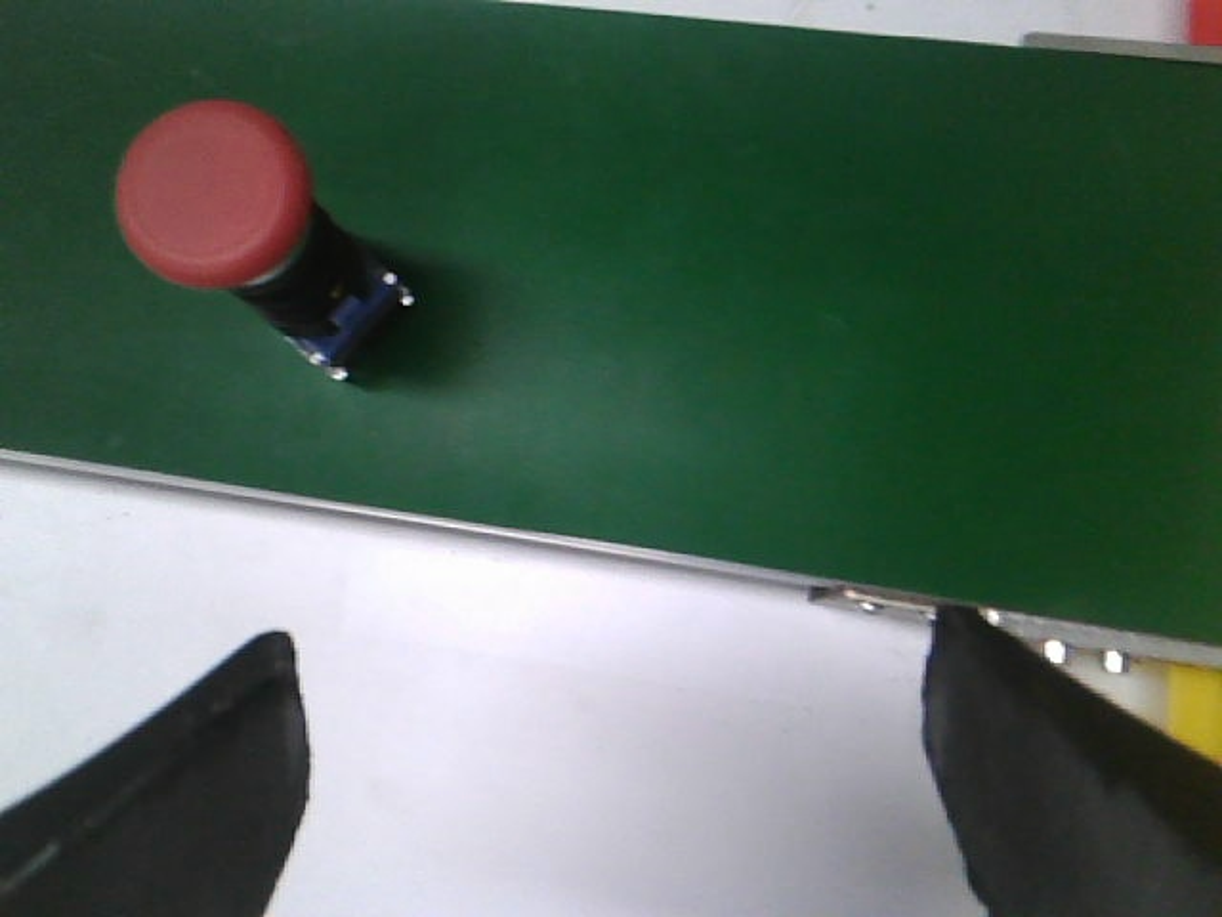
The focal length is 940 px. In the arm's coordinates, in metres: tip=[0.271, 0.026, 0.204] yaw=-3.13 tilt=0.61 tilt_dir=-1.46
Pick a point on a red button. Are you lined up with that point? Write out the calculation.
Red button: pixel (214, 199)
Going straight down, the gripper lands at: (669, 683)
Error right in the image ≈ -0.078 m
Error up in the image ≈ 0.090 m
Image right, in the arm's axes = (cos(yaw), sin(yaw)) = (cos(-3.13), sin(-3.13)) = (-1.000, -0.012)
Image up, in the arm's axes = (-sin(yaw), cos(yaw)) = (0.012, -1.000)
Move = error right * image right + error up * image up = -0.078 * (-1.000, -0.012) + 0.090 * (0.012, -1.000) = (0.079, -0.089) m
Goal = tip + move = (0.271, 0.026) + (0.079, -0.089) = (0.350, -0.063) m
Distance to move = sqrt(0.079^2 + (-0.089)^2) = 0.119 m
Lined up (within 0.02 m)? 0.119 >= 0.02, so no
